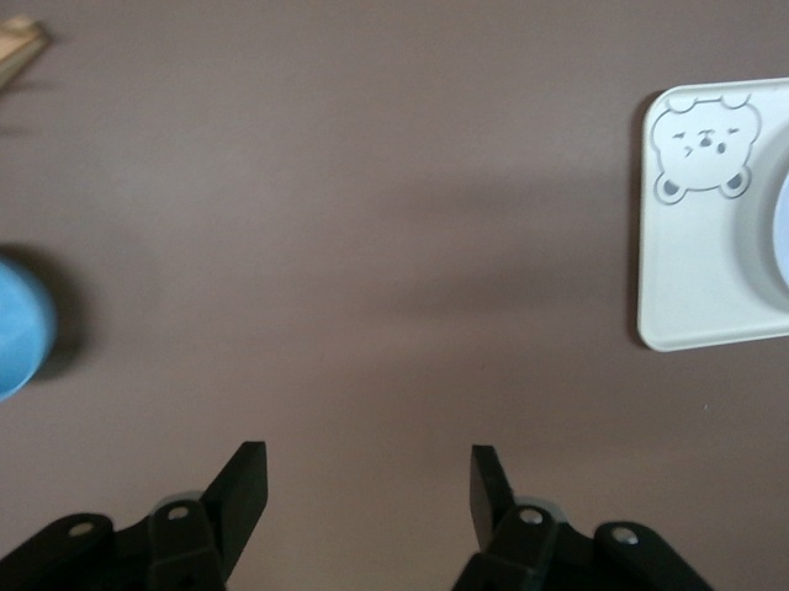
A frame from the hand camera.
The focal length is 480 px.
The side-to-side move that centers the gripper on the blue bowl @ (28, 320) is 12.9 in to the left.
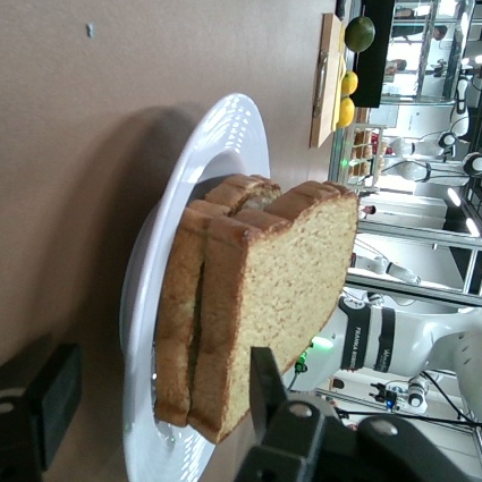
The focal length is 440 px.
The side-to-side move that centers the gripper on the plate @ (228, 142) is 1.1 in to the right.
